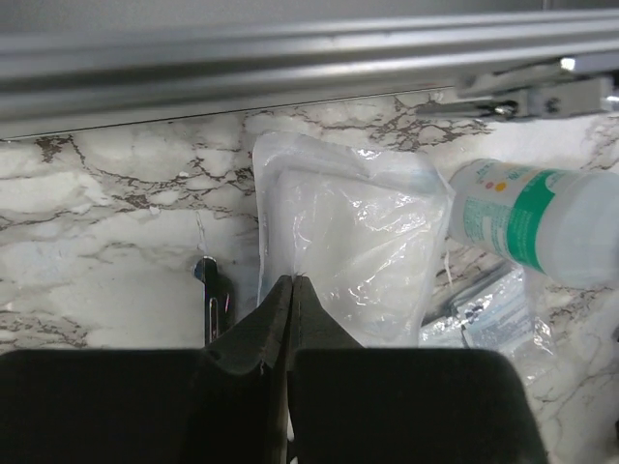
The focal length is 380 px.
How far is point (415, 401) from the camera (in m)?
0.03
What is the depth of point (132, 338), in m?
0.15
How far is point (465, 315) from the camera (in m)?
0.20
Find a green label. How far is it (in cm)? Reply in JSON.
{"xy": [525, 220], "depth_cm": 14.9}
